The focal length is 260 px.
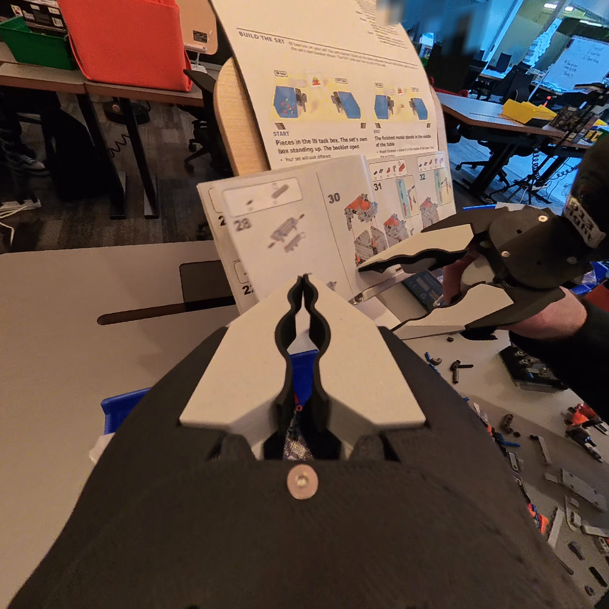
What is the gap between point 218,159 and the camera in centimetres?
117.5

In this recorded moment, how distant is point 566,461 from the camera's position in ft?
1.261

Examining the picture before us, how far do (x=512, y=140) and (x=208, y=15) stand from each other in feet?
7.716

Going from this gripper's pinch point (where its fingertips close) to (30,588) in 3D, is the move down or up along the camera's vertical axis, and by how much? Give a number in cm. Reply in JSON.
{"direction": "down", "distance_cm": 6.0}

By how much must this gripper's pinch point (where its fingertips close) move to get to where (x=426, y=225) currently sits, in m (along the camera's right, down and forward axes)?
(0.165, -0.091, 0.194)

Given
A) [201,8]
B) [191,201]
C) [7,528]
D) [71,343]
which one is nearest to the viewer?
[7,528]

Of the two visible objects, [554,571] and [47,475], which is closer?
[554,571]

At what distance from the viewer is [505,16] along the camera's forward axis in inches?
174.63

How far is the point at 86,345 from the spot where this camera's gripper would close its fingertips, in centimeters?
36.5

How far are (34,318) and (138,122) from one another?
9.715 feet

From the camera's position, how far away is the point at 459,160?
11.875 ft

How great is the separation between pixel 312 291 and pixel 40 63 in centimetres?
174.7

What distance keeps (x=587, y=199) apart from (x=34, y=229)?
2.061 meters

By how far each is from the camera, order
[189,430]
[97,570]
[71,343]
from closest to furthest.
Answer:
1. [97,570]
2. [189,430]
3. [71,343]

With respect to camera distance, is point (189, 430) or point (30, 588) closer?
point (30, 588)

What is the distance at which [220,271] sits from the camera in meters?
0.485

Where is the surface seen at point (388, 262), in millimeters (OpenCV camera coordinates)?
(78, -39, 238)

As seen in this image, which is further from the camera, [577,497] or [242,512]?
[577,497]

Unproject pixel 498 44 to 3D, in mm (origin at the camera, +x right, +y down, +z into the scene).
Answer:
(3459, -4627, 4549)

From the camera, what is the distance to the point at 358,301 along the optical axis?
0.257 m

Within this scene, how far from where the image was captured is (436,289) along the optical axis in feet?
1.672

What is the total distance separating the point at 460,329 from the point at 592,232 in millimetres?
103

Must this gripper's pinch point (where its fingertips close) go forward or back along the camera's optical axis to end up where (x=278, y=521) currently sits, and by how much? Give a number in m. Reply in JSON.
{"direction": "back", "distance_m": 0.108}

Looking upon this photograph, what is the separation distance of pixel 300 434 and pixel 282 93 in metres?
0.345

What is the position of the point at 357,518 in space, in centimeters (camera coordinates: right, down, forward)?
(0.9, 3.7, 4.4)

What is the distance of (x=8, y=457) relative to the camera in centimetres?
26.3

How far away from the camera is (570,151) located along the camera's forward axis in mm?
2497
